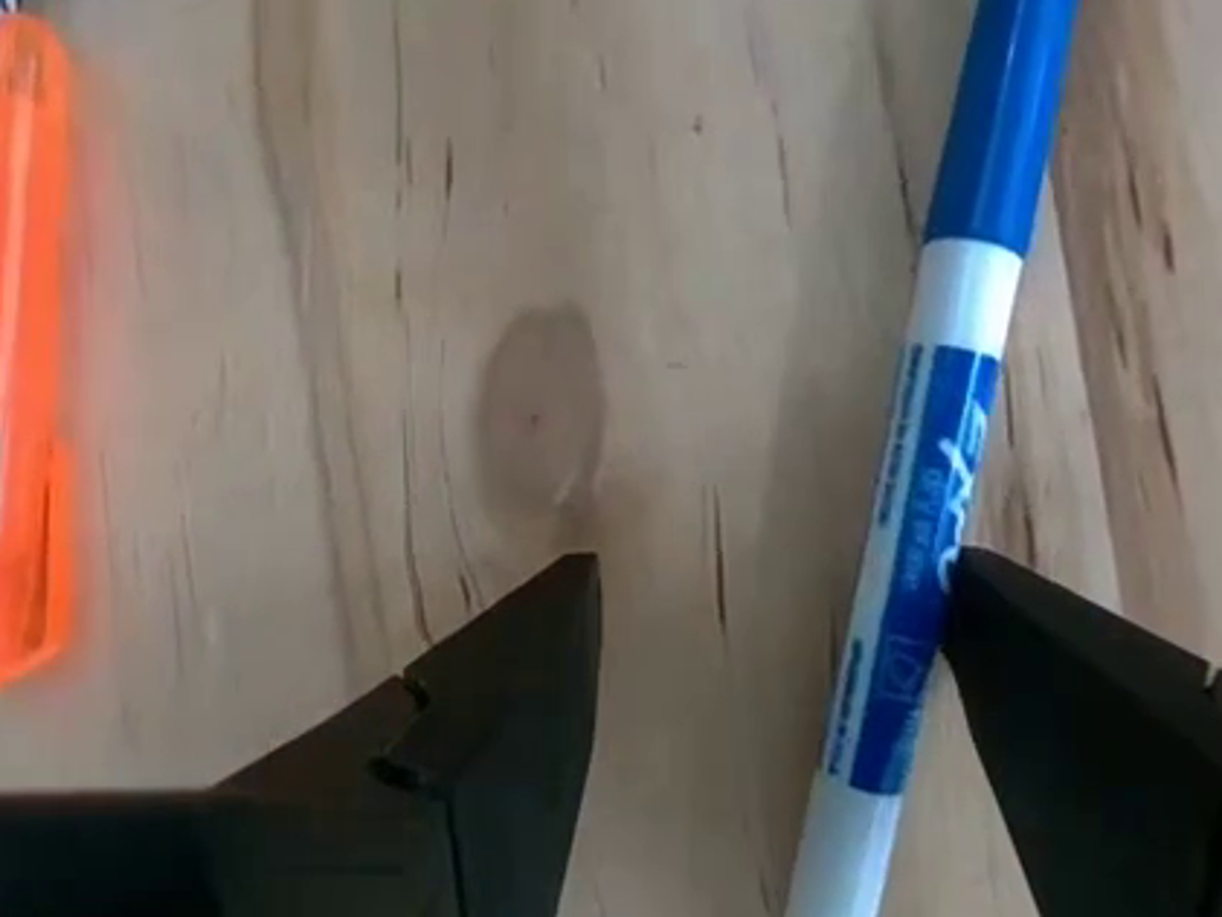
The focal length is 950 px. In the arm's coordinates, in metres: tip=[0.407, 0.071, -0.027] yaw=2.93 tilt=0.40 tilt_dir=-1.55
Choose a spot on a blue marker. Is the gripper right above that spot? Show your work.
Blue marker: pixel (944, 517)
Spot straight below the gripper: (793, 583)
Gap right in the picture ≈ 0.014 m
Gap up in the picture ≈ 0.009 m
Picture right, in the arm's axes = (cos(yaw), sin(yaw)) = (cos(2.93), sin(2.93)) = (-0.978, 0.210)
Picture up, in the arm's axes = (-sin(yaw), cos(yaw)) = (-0.210, -0.978)
Move = gap right × picture right + gap up × picture up = 0.014 × (-0.978, 0.210) + 0.009 × (-0.210, -0.978) = (-0.016, -0.006) m
Goal = tip + move = (0.407, 0.071) + (-0.016, -0.006) = (0.391, 0.065) m
Distance to move = √((-0.016)² + (-0.006)²) = 0.017 m
Lined up (within 0.02 m)? 0.017 < 0.02, so yes
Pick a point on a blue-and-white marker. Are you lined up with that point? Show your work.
Blue-and-white marker: pixel (941, 457)
Spot straight below the gripper: (793, 583)
Gap right in the picture ≈ 0.013 m
Gap up in the picture ≈ 0.014 m
Picture right, in the arm's axes = (cos(yaw), sin(yaw)) = (cos(2.93), sin(2.93)) = (-0.978, 0.210)
Picture up, in the arm's axes = (-sin(yaw), cos(yaw)) = (-0.210, -0.978)
Move = gap right × picture right + gap up × picture up = 0.013 × (-0.978, 0.210) + 0.014 × (-0.210, -0.978) = (-0.016, -0.011) m
Goal = tip + move = (0.407, 0.071) + (-0.016, -0.011) = (0.391, 0.060) m
Distance to move = √((-0.016)² + (-0.011)²) = 0.019 m
Lined up (within 0.02 m)? 0.019 < 0.02, so yes
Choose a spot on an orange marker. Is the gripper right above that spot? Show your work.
Orange marker: pixel (1, 372)
Spot straight below the gripper: (793, 583)
Gap right in the picture ≈ -0.077 m
Gap up in the picture ≈ 0.022 m
Picture right, in the arm's axes = (cos(yaw), sin(yaw)) = (cos(2.93), sin(2.93)) = (-0.978, 0.210)
Picture up, in the arm's axes = (-sin(yaw), cos(yaw)) = (-0.210, -0.978)
Move = gap right × picture right + gap up × picture up = -0.077 × (-0.978, 0.210) + 0.022 × (-0.210, -0.978) = (0.071, -0.038) m
Goal = tip + move = (0.407, 0.071) + (0.071, -0.038) = (0.478, 0.033) m
Distance to move = √(0.071² + (-0.038)²) = 0.081 m
Lined up (within 0.02 m)? 0.081 ≥ 0.02, so no
